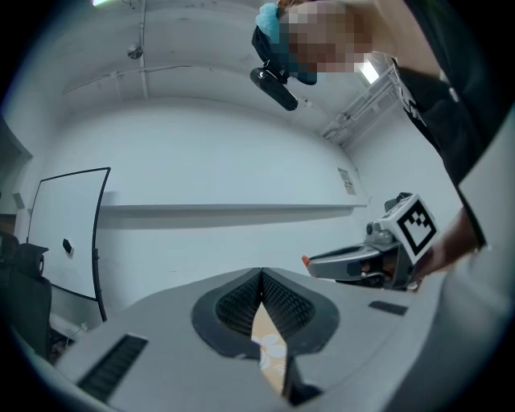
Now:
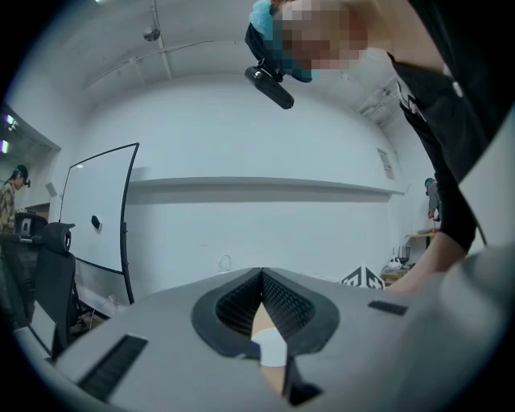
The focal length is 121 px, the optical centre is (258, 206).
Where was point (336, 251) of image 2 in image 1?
[305, 266]
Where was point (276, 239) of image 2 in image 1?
[245, 261]
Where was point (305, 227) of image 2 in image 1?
[272, 247]
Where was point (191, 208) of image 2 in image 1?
[162, 234]
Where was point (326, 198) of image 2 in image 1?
[291, 218]
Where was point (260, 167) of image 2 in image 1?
[227, 194]
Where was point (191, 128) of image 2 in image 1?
[163, 155]
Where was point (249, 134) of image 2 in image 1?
[217, 163]
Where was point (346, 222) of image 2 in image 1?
[312, 238]
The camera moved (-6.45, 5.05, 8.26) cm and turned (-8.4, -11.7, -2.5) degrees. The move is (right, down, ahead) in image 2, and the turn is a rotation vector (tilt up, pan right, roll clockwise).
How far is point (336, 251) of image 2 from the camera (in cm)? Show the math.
Same point in image 1: (305, 266)
Lens distortion: too large to triangulate
Depth ≈ 104.4 cm
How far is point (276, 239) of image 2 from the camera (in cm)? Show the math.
Same point in image 1: (245, 261)
Lens distortion: small
Corrected for the turn = (245, 261) rotated by (8.4, 11.7, 2.5) degrees = (268, 241)
Disparity in x = 268 - 276 = -8 px, too small to triangulate
Depth ≈ 97.3 cm
